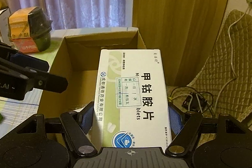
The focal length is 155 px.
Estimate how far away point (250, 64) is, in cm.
45.8
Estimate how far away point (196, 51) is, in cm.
84.0
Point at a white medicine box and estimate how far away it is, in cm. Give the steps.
Position in the image: (133, 96)
Endpoints: (94, 99), (167, 100)
Apparent size = sqrt((167 - 94)^2 + (100 - 99)^2) = 73 px
Actual size: about 6.2 cm
Distance = focal length * actual size / apparent size = 155 * 6.2 / 73 = 13.2 cm
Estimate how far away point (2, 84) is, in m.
0.074
